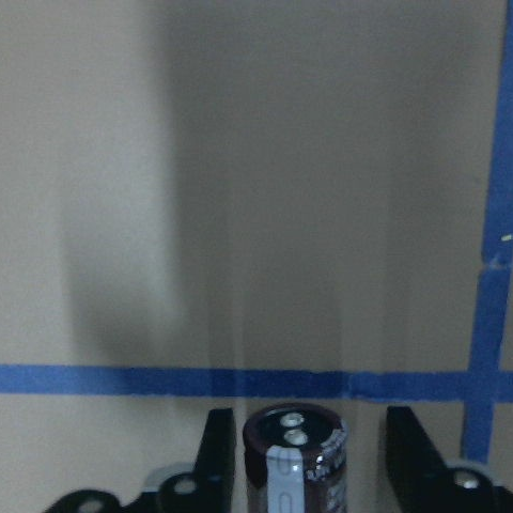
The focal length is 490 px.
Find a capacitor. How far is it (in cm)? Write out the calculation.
Pixel: (294, 440)
Endpoints: (245, 457), (345, 457)
Apparent size = 345 - 245 = 100 px
Physical size ~ 2.7 cm
Distance from the camera = focal length * physical size / apparent size = 490 * 2.7 / 100 = 13.2 cm
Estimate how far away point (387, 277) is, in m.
0.152
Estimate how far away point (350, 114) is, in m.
0.143
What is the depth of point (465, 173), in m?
0.147
